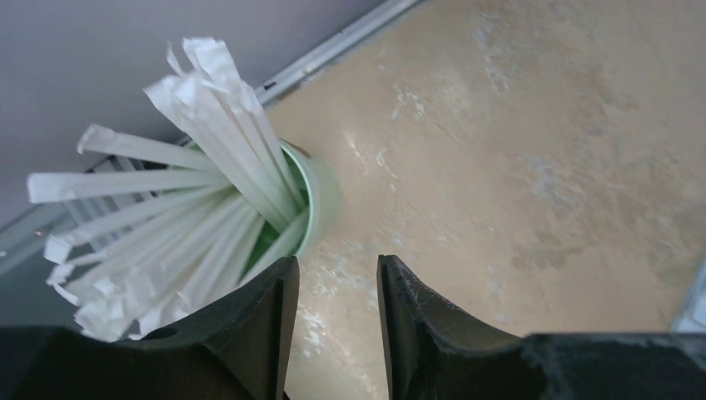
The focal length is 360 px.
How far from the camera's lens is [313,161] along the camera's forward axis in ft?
1.24

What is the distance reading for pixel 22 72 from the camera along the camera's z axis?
0.743 feet

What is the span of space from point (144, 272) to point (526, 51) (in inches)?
15.32

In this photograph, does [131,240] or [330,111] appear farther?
[330,111]

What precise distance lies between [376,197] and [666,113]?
30.7 centimetres

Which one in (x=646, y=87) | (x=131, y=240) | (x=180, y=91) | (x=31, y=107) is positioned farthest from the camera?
(x=646, y=87)

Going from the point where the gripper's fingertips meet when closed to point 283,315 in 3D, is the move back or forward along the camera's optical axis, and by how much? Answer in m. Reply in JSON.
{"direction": "back", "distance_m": 0.036}

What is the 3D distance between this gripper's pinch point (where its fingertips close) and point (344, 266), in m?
0.24

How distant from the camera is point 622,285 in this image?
1.219 ft

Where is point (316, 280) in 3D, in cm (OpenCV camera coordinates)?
(-4.5, 8.3, 38.9)

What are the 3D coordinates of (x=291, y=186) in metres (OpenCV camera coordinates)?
(-0.049, -0.013, 0.262)

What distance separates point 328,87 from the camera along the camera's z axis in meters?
0.38

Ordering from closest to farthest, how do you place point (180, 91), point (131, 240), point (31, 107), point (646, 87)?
point (180, 91)
point (131, 240)
point (31, 107)
point (646, 87)

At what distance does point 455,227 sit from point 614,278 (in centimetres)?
17.5

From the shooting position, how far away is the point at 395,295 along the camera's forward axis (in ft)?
0.37

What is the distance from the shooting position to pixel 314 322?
0.39m

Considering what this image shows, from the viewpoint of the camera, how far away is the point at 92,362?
0.04m

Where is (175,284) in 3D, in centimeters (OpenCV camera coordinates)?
(-10.9, 4.8, 21.1)

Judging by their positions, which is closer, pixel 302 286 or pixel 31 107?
pixel 31 107

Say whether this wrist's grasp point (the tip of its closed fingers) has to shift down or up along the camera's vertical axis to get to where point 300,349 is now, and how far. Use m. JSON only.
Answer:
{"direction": "down", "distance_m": 0.136}

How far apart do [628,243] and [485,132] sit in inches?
7.43

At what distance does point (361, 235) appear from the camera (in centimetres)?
38.4

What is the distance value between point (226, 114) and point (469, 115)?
0.888 feet

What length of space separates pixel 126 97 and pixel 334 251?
24.0cm

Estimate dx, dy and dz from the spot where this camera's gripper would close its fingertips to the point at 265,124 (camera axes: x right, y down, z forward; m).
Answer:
(-0.043, -0.068, 0.049)

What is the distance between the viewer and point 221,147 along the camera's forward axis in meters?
0.20

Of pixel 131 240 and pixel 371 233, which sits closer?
pixel 131 240
